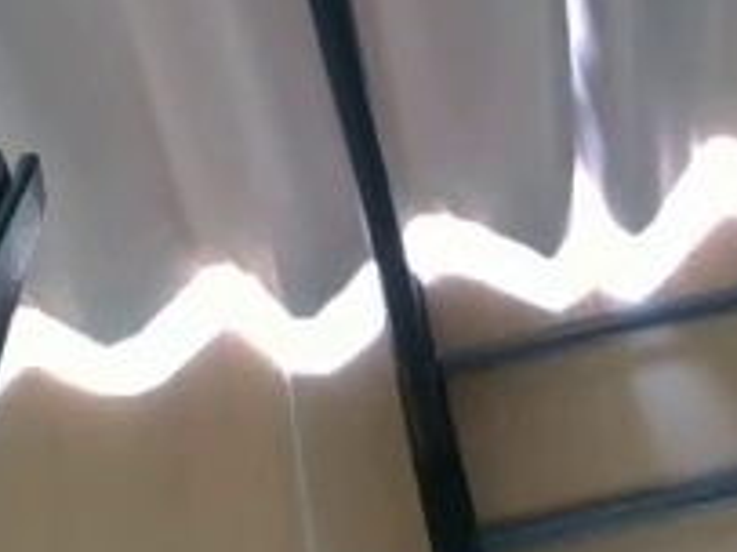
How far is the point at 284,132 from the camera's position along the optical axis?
0.919 metres

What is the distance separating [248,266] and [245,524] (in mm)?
233

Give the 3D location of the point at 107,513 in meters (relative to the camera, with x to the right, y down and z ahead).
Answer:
(-0.215, 0.193, 0.987)

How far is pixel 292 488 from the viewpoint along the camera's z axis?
3.183 feet

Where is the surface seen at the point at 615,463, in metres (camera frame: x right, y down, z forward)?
(0.191, 0.143, 0.927)

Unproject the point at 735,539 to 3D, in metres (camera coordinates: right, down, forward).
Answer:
(0.267, 0.190, 0.870)

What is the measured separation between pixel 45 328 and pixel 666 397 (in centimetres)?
54.3

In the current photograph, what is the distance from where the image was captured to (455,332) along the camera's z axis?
3.356ft

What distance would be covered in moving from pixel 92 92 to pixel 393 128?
0.241 m

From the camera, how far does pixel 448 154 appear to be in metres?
0.979

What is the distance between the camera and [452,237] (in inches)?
41.53

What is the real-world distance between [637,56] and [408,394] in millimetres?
303

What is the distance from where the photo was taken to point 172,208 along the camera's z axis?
100.1 cm

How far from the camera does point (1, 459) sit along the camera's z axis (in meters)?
1.039

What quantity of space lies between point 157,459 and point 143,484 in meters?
0.025

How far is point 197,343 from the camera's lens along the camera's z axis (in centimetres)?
107.4

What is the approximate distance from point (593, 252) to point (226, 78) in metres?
0.355

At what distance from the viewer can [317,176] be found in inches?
37.66
